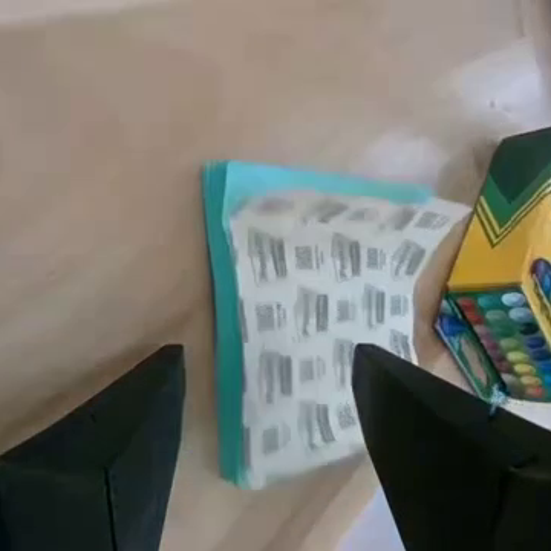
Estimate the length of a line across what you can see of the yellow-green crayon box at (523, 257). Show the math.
Physical span ≈ 12.2 cm
Endpoints: (504, 390), (543, 128)
Span in pixels = √((543 − 504)² + (390 − 128)²) = 265 px
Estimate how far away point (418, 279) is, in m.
0.19
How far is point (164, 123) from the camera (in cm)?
11.9
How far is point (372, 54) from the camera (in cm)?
18.0
